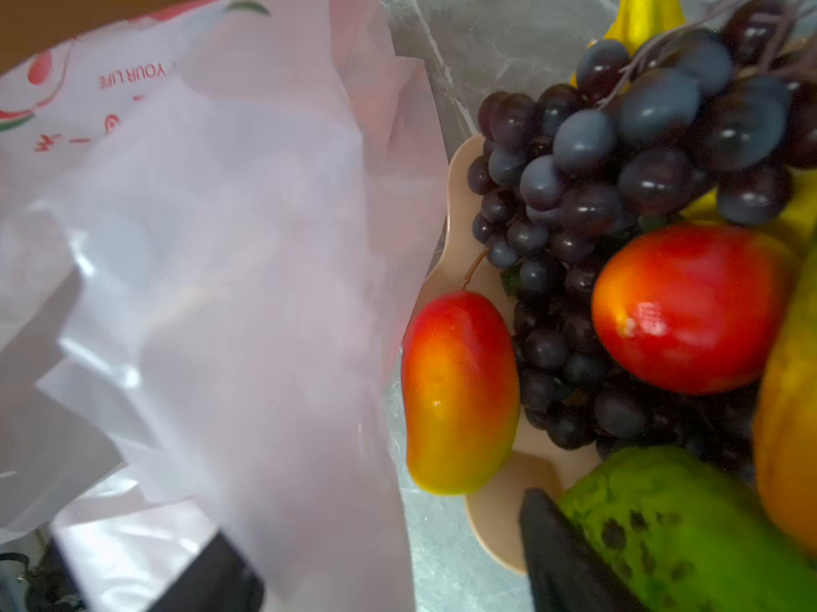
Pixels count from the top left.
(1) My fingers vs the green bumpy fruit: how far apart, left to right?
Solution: 71 mm to the right.
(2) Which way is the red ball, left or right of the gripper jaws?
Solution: Right.
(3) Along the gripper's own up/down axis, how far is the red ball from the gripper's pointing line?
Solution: 44 mm up.
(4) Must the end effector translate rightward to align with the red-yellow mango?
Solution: Yep.
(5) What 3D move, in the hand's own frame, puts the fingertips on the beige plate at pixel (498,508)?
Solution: 41 mm to the right, 54 mm down, 40 mm forward.
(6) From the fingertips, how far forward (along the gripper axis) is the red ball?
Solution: Around 24 mm.
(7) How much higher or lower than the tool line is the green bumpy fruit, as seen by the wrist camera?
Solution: 4 mm down.
